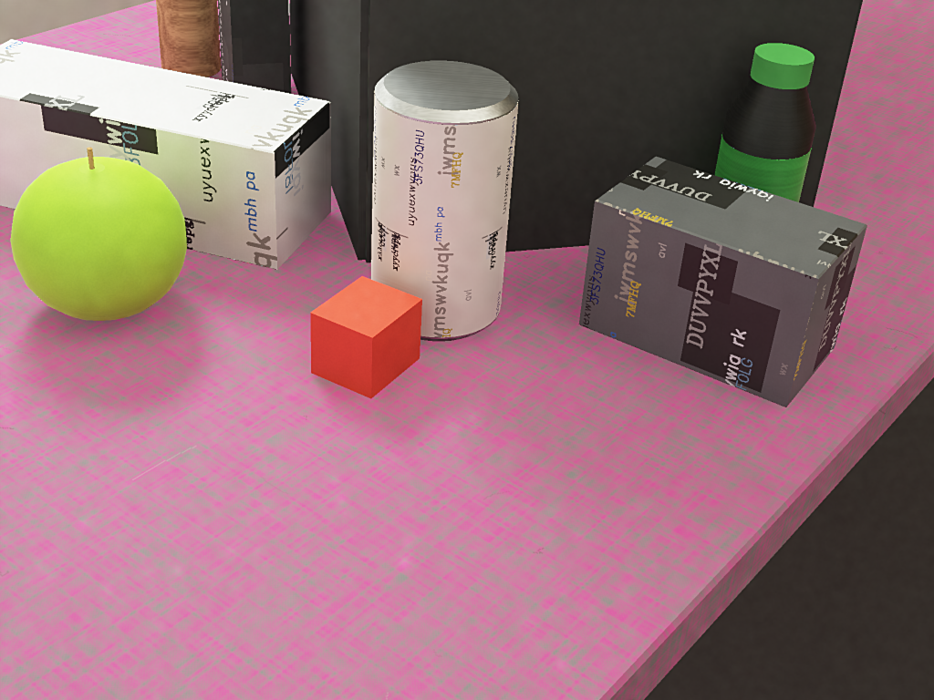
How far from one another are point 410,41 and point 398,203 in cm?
9.0

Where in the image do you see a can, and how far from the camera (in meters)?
(443, 190), 0.571 meters

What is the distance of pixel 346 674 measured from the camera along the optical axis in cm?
44.5

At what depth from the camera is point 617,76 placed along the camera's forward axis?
0.65m

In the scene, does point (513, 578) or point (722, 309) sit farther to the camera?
point (722, 309)

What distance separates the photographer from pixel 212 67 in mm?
874

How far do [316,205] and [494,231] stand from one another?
0.14 m

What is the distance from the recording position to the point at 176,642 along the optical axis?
1.486 ft

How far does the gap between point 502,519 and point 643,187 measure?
0.627ft

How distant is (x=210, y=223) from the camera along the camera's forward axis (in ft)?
2.19

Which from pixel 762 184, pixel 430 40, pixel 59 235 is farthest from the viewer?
pixel 762 184

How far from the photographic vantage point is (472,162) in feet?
1.86

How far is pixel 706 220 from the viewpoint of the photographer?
59.0 cm

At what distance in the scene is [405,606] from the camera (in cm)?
47.4

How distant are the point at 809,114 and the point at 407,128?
0.736ft

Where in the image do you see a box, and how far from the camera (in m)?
(180,133), 0.642 m

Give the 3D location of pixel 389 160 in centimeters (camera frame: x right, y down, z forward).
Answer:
(-3.5, -8.6, 57.5)

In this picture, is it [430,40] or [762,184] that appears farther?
[762,184]

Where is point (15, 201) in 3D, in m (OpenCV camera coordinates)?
(-0.251, -0.082, 0.702)
